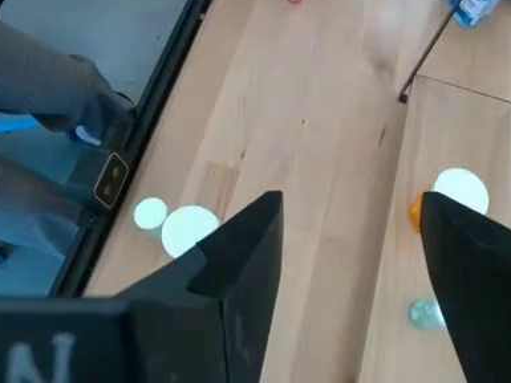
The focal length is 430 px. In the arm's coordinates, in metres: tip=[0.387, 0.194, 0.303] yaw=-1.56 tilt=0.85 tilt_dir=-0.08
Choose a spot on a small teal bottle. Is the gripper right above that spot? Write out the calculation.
Small teal bottle: pixel (424, 310)
Where the gripper would land: (284, 327)
Error right in the image ≈ 0.109 m
Error up in the image ≈ 0.009 m
Image right, in the arm's axes = (cos(yaw), sin(yaw)) = (cos(-1.56), sin(-1.56)) = (0.011, -1.000)
Image up, in the arm's axes = (-sin(yaw), cos(yaw)) = (1.000, 0.011)
Move = error right * image right + error up * image up = 0.109 * (0.011, -1.000) + 0.009 * (1.000, 0.011) = (0.010, -0.109) m
Goal = tip + move = (0.387, 0.194) + (0.010, -0.109) = (0.397, 0.085) m
Distance to move = sqrt(0.010^2 + (-0.109)^2) = 0.109 m
Lined up (within 0.02 m)? 0.109 >= 0.02, so no
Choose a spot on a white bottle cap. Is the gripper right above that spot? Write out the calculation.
White bottle cap: pixel (191, 223)
Where the gripper would land: (284, 327)
Error right in the image ≈ -0.081 m
Error up in the image ≈ 0.071 m
Image right, in the arm's axes = (cos(yaw), sin(yaw)) = (cos(-1.56), sin(-1.56)) = (0.011, -1.000)
Image up, in the arm's axes = (-sin(yaw), cos(yaw)) = (1.000, 0.011)
Move = error right * image right + error up * image up = -0.081 * (0.011, -1.000) + 0.071 * (1.000, 0.011) = (0.070, 0.082) m
Goal = tip + move = (0.387, 0.194) + (0.070, 0.082) = (0.457, 0.276) m
Distance to move = sqrt(0.070^2 + 0.082^2) = 0.108 m
Lined up (within 0.02 m)? 0.108 >= 0.02, so no
